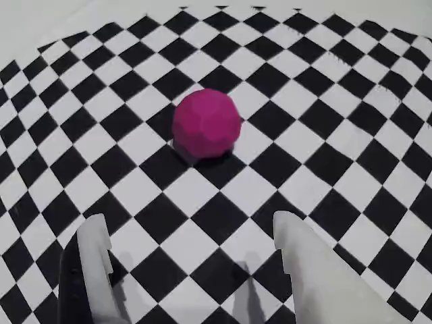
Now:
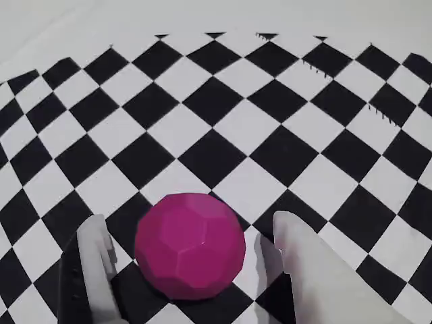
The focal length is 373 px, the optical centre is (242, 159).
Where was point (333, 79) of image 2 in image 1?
[303, 36]
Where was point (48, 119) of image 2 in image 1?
[101, 62]
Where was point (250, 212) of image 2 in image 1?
[245, 112]
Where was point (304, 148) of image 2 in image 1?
[281, 76]
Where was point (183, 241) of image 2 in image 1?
[205, 111]
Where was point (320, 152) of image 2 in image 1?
[292, 78]
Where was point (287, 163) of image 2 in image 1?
[270, 84]
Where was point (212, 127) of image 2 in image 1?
[220, 64]
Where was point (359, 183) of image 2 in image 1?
[318, 98]
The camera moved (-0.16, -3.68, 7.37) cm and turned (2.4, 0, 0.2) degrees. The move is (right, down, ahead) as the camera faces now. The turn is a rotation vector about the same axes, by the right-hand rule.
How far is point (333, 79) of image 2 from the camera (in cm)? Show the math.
In image 1: (303, 36)
Lens distortion: too large to triangulate
Depth by eye ~ 16.9 cm
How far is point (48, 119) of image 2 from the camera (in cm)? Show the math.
In image 1: (101, 62)
Lens distortion: too large to triangulate
Depth by eye ~ 15.6 cm
